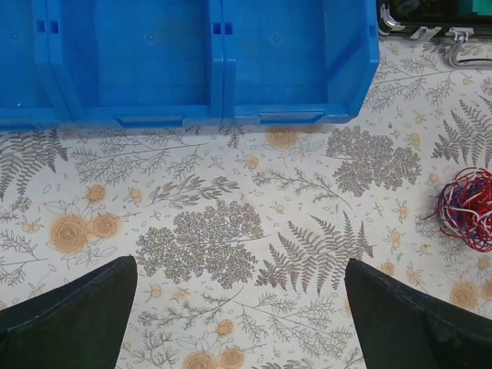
Looking at the black case @ (423, 25), you'd find the gripper off to the left in this shot.
Relative to the gripper, the blue plastic bin @ (301, 57) is on the right.
